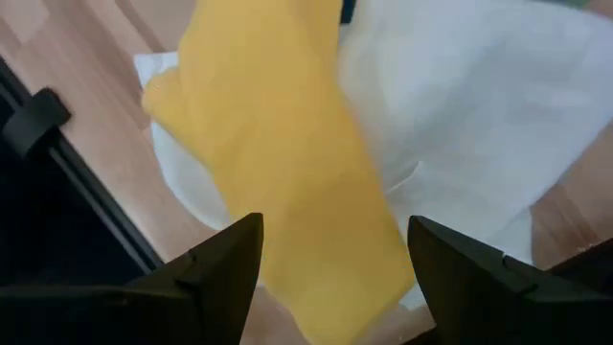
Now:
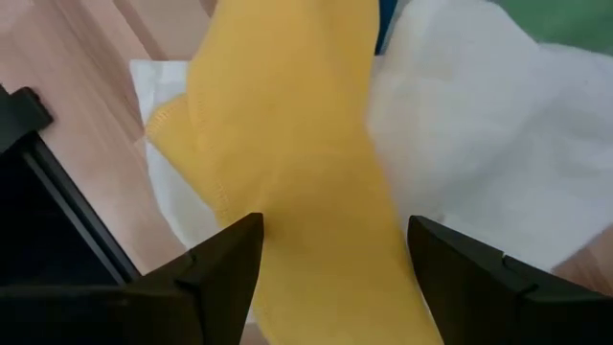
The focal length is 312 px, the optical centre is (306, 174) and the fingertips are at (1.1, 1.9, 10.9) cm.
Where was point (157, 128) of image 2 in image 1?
[153, 99]
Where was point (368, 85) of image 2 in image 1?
[336, 50]
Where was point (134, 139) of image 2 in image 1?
[143, 128]
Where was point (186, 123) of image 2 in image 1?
[179, 94]
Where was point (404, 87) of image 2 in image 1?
[369, 48]
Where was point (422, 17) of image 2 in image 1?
out of view
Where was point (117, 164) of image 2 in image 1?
[130, 152]
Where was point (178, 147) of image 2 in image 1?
[174, 116]
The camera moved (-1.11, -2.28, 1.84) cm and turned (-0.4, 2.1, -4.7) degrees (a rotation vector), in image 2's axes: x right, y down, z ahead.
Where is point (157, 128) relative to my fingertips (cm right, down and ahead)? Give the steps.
Match in image 1: (153, 99)
Lens distortion: small
Without the rotation = (153, 99) rotated by (0.4, -2.1, 4.7) degrees = (145, 82)
Shift in y = 82 − 128 = -46 px
Pixels from centre = 82 − 174 = -92 px
Depth = (focal length × move down − pixels from centre × move ahead) / shift = (312 × (-2.28) − (-92) × 1.84) / (-46) = (-711.36 − (-169.28)) / (-46) = -542.08 / (-46) = 11.8 cm
Right of the camera = (x − centre x) × depth / focal length = (157 − 306) × 11.8 / 312 = -5.6 cm
Down from the camera = (y − centre y) × depth / focal length = (128 − 174) × 11.8 / 312 = -1.7 cm
Offset = (right, down, depth) − fingertips = (-5.6, -1.7, 11.8) − (1.1, 1.9, 10.9) = (-6.7, -3.6, 0.9) cm
Would closing now pinch that exact spot? no
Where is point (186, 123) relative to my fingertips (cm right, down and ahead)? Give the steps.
Match in image 1: (179, 94)
Lens distortion: small
Without the rotation = (179, 94) rotated by (0.4, -2.1, 4.7) degrees = (172, 80)
Shift in y = 80 − 123 = -43 px
Pixels from centre = 80 − 174 = -94 px
Depth = (focal length × move down − pixels from centre × move ahead) / shift = (312 × (-2.28) − (-94) × 1.84) / (-43) = (-711.36 − (-172.96)) / (-43) = -538.4 / (-43) = 12.5 cm
Right of the camera = (x − centre x) × depth / focal length = (186 − 306) × 12.5 / 312 = -4.8 cm
Down from the camera = (y − centre y) × depth / focal length = (123 − 174) × 12.5 / 312 = -2.0 cm
Offset = (right, down, depth) − fingertips = (-4.8, -2.0, 12.5) − (1.1, 1.9, 10.9) = (-5.9, -3.9, 1.6) cm
Would closing now pinch that exact spot? no
